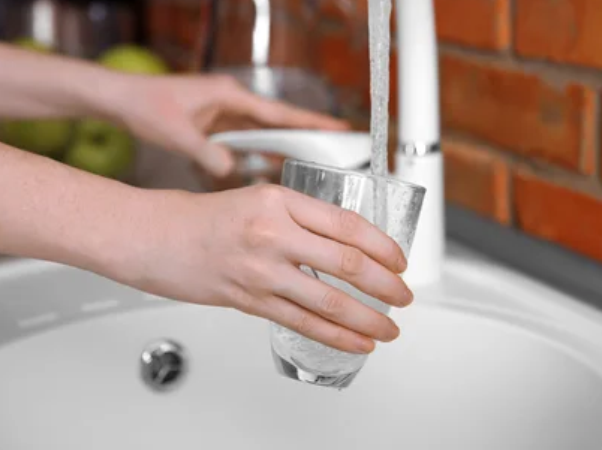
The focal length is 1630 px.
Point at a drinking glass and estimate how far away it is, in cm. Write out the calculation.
Position in the image: (360, 202)
Opposite edges: (309, 381), (366, 172)
Span in the image = sqrt((366 - 309)^2 + (381 - 172)^2) = 217 px
Physical span: about 13.6 cm
Depth = focal length * physical span / span in the image = 1630 * 13.6 / 217 = 102.2 cm
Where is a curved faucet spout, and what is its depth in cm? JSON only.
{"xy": [415, 68], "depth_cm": 119.6}
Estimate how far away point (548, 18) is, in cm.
128.4
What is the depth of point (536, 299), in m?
1.21
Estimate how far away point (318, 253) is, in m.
0.96
